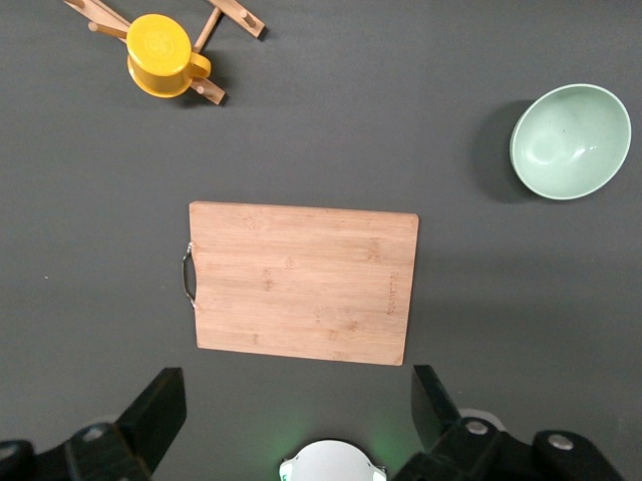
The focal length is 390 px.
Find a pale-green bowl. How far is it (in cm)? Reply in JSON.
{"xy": [572, 137], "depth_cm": 50.2}
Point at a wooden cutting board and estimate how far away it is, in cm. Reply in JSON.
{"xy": [311, 283], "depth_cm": 57.9}
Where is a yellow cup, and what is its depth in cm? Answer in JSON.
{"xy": [164, 64], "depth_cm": 43.1}
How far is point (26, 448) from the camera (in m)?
0.099
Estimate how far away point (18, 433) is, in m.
0.723
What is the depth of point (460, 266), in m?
0.566
